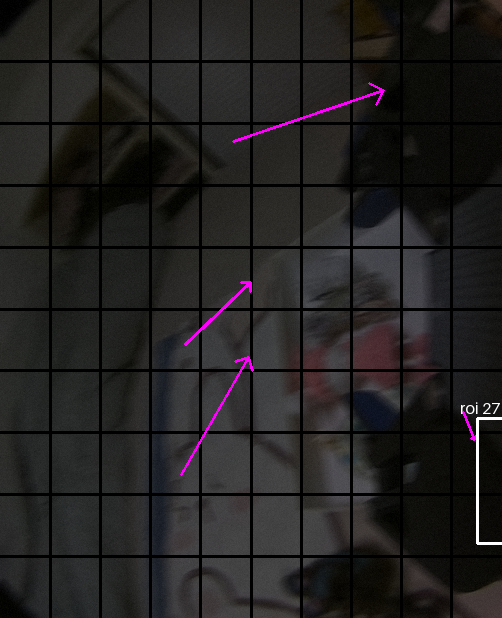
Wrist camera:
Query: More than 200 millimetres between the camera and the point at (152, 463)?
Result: yes
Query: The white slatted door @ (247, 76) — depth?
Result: 742 millimetres
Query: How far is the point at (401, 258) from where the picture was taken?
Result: 312 millimetres
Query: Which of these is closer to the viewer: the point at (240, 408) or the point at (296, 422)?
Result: the point at (296, 422)
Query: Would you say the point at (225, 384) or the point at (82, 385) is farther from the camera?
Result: the point at (82, 385)
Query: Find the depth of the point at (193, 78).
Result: 721 millimetres
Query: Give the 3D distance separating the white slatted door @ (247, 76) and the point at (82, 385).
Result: 1056 millimetres
